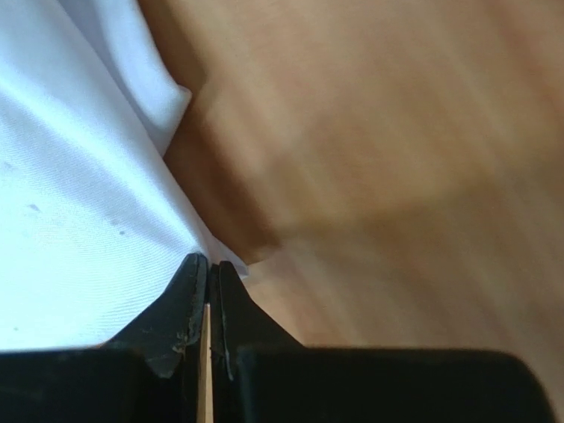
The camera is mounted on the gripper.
the surface at 57,149 vs the surface at 51,342 nearer: surface at 57,149
depth of the surface at 447,420 (centimetres): 3
the surface at 157,120 distance from lens (centimetres): 15
